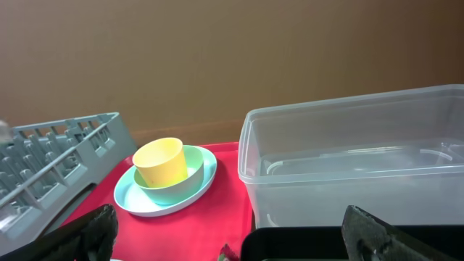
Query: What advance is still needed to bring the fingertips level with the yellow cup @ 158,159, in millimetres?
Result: 226 mm.
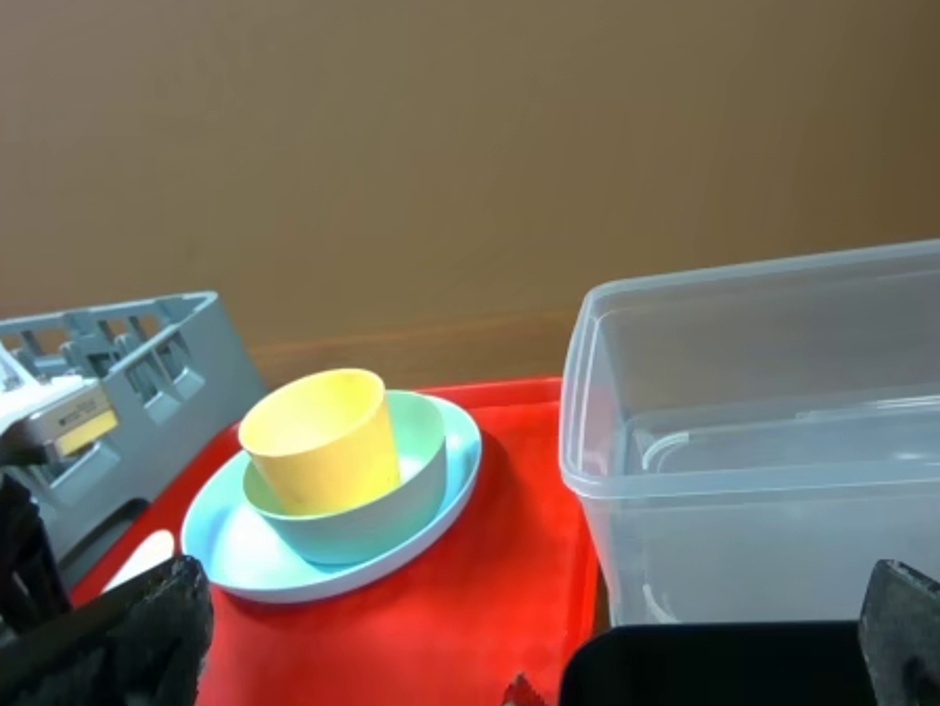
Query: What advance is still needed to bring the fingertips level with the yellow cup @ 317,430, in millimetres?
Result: 227 mm.
